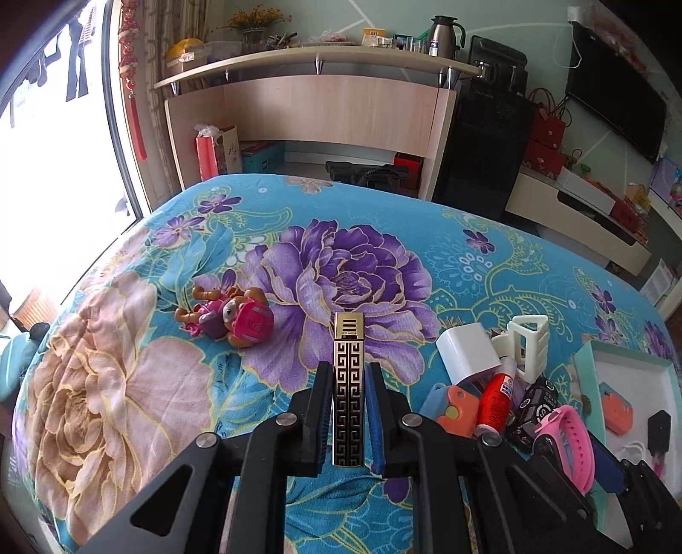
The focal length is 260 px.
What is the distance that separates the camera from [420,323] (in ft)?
0.73

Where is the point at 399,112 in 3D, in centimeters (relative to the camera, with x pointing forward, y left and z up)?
(102.8, -26.2, 92.9)

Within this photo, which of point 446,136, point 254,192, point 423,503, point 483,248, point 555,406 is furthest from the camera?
point 446,136

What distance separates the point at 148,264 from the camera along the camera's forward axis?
237mm

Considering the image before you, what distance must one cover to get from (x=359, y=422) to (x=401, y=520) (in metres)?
0.09

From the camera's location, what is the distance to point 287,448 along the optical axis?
0.07 metres

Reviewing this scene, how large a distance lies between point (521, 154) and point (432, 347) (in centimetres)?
119.9

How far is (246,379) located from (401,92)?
1.35m

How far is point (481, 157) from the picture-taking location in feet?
3.10

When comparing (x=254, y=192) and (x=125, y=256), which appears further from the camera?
(x=254, y=192)

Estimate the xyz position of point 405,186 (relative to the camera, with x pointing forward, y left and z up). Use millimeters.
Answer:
(1256, -312, 602)

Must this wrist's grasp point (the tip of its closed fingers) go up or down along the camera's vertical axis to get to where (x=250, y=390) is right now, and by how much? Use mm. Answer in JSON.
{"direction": "down", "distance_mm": 31}

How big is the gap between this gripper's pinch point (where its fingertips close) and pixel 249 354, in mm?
99

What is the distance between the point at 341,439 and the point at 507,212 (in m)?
1.48

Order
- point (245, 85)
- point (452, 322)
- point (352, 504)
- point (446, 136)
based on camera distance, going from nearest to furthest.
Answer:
1. point (352, 504)
2. point (452, 322)
3. point (446, 136)
4. point (245, 85)

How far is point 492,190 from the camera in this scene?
1.04 metres

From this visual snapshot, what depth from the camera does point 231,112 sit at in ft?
3.81

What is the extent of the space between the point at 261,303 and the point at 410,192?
1248 mm

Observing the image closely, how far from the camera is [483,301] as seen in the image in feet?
0.80

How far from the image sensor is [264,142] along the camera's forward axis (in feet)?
4.36

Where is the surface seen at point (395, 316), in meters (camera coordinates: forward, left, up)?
(0.227, -0.044, -0.014)

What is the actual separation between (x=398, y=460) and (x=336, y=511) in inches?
3.93

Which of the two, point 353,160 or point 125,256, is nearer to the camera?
point 125,256

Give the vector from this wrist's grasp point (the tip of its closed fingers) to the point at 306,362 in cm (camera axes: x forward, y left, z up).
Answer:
(6.4, 3.0, -1.2)

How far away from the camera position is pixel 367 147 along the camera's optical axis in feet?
4.05

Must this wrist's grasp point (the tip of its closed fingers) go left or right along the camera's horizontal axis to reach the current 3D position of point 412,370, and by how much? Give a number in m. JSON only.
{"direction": "right", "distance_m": 0.052}

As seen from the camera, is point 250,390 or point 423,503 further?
point 250,390
